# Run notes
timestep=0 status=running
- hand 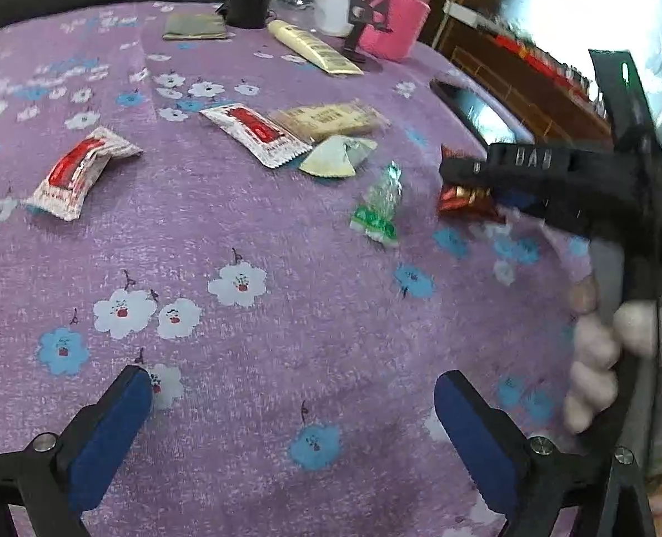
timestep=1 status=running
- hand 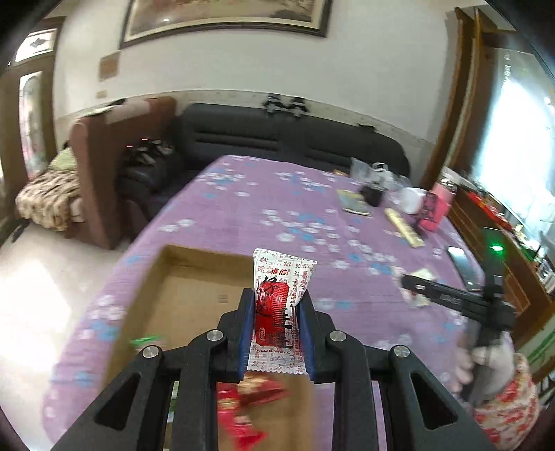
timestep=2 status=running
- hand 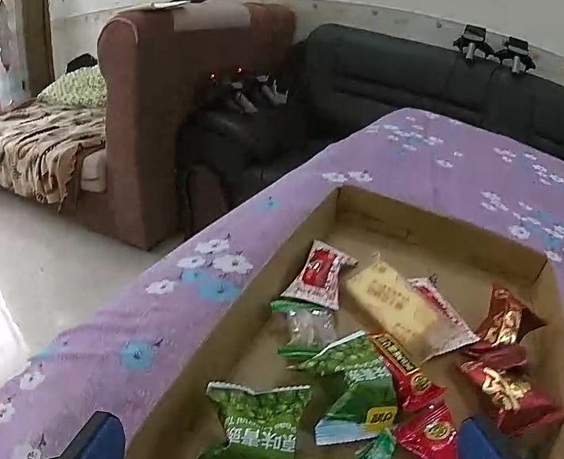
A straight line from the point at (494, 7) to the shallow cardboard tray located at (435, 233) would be 160.1 centimeters long.
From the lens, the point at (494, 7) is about 135.5 centimeters away.
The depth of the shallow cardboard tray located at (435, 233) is 33.8 centimeters.
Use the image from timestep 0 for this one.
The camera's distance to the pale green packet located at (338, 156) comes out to 19.8 centimeters.
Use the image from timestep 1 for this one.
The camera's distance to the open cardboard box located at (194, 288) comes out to 27.8 centimeters.
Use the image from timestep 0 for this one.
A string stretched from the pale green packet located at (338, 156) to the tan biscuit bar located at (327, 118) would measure 5.6 centimeters.
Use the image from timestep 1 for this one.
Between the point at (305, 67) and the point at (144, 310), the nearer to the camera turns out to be the point at (144, 310).
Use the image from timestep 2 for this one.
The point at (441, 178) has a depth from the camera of 49.1 centimeters.
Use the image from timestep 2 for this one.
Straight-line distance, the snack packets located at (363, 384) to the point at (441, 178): 38.2 centimeters.
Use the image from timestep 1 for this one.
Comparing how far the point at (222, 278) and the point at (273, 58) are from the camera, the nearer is the point at (222, 278).
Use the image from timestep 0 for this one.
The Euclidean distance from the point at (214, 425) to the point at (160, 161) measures 14.7 centimeters.
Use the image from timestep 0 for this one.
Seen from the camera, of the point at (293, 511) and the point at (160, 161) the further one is the point at (160, 161).
